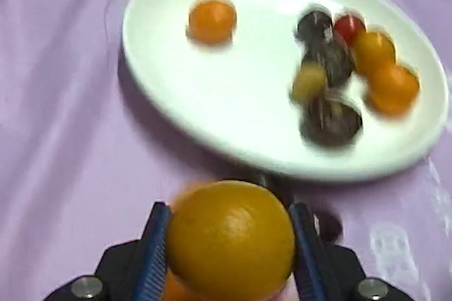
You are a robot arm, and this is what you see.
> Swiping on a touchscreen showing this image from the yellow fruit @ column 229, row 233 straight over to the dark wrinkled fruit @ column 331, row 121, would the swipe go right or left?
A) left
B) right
B
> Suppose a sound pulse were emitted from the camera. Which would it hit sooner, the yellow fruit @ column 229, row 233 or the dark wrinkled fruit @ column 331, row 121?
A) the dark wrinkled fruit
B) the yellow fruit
B
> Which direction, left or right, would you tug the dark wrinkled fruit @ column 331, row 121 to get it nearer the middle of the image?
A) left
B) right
A
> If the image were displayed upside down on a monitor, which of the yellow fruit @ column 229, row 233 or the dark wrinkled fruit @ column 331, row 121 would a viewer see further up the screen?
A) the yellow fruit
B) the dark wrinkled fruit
A
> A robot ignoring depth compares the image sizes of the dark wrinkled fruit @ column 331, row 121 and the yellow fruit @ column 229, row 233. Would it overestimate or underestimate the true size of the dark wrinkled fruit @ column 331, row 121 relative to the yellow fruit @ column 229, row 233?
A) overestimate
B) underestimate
B
